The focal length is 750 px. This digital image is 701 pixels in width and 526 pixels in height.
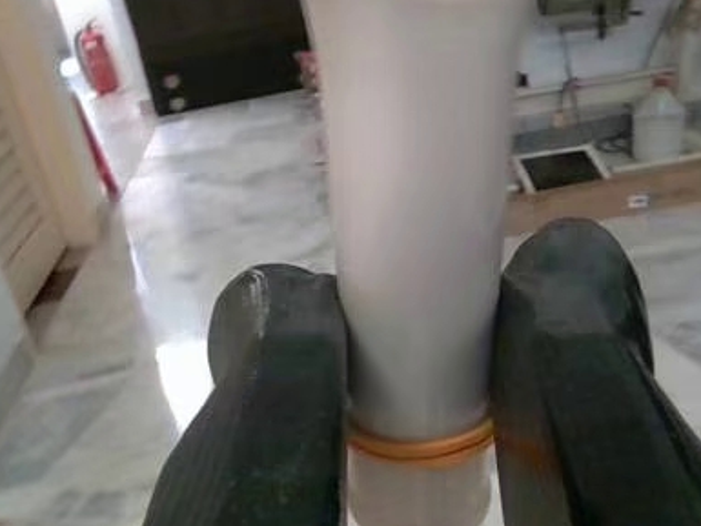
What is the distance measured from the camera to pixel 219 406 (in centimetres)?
7.0

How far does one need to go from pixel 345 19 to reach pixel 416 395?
46mm

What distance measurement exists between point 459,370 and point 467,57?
0.04 meters

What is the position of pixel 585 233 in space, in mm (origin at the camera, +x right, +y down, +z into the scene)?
(35, -4, 108)

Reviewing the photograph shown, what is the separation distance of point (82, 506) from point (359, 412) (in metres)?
1.29

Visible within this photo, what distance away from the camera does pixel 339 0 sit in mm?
68

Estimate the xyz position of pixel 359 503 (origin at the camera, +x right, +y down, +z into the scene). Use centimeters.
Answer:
(0.1, 3.4, 10.5)

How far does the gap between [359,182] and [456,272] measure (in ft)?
0.05

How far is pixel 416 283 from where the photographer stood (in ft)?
0.27

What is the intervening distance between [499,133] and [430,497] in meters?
0.05

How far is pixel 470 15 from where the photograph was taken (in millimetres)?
67

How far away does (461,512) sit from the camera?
0.347ft

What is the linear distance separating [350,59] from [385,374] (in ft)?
0.13

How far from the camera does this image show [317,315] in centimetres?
8.2

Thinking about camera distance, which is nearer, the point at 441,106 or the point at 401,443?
the point at 441,106

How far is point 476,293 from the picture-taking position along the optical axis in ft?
0.28

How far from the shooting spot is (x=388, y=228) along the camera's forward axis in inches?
3.16

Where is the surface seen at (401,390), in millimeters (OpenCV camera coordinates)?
(6, 16, 92)

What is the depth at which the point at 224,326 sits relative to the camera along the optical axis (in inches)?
3.66
